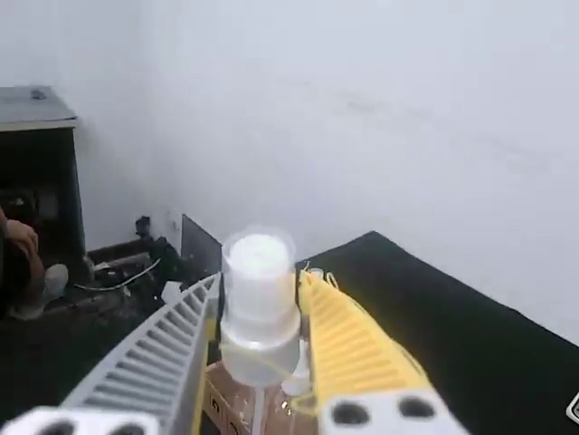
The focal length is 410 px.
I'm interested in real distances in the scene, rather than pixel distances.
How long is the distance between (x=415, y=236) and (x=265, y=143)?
50.2cm

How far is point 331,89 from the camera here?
90.3 centimetres

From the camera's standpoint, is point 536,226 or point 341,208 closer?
point 536,226

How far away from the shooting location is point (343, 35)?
2.796 ft

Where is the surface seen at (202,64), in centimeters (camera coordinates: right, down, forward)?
(-24.0, -46.6, 129.6)

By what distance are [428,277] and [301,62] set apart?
557mm

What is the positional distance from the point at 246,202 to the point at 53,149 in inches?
35.02

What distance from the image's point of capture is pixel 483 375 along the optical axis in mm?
551

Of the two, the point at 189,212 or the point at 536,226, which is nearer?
the point at 536,226

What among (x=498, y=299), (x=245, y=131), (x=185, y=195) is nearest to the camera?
(x=498, y=299)

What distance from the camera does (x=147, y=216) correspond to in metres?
1.909

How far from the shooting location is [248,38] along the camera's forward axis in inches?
43.14

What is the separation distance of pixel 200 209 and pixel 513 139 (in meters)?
1.084

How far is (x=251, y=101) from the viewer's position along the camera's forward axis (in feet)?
3.717

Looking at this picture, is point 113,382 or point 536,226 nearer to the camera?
point 113,382

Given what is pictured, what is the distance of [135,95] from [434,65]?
4.259ft

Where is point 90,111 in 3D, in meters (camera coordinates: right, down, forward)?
(-0.754, -0.407, 1.662)

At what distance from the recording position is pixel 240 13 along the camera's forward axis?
1.102m

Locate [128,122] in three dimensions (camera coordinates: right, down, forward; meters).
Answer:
(-0.617, -0.374, 1.704)

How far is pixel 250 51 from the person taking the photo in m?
1.098

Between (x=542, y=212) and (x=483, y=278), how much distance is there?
14.9cm

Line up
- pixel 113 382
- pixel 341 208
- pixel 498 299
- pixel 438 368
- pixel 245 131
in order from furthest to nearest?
pixel 245 131 → pixel 341 208 → pixel 498 299 → pixel 438 368 → pixel 113 382

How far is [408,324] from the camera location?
2.065ft
